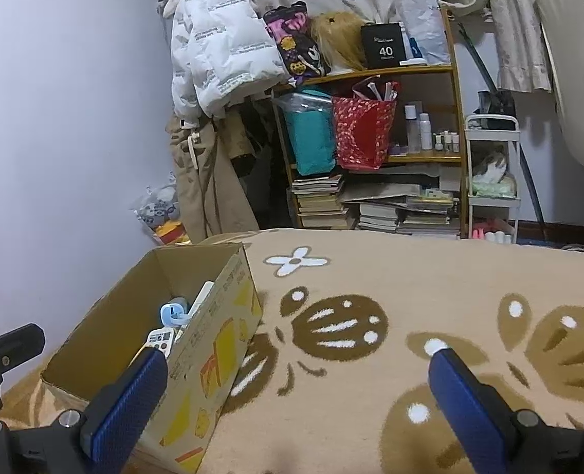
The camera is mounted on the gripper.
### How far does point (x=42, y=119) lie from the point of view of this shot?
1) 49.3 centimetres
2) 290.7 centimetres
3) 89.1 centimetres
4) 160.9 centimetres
3)

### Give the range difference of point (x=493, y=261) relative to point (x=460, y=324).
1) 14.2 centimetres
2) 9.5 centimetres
2)

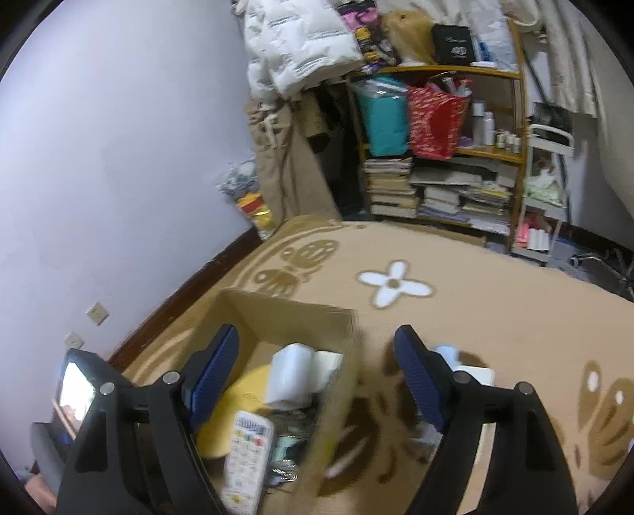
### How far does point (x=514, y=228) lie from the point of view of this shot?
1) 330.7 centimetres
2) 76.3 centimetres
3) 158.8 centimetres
2)

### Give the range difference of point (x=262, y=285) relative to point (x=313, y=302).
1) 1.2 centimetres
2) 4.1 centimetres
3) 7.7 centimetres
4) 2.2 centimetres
3)

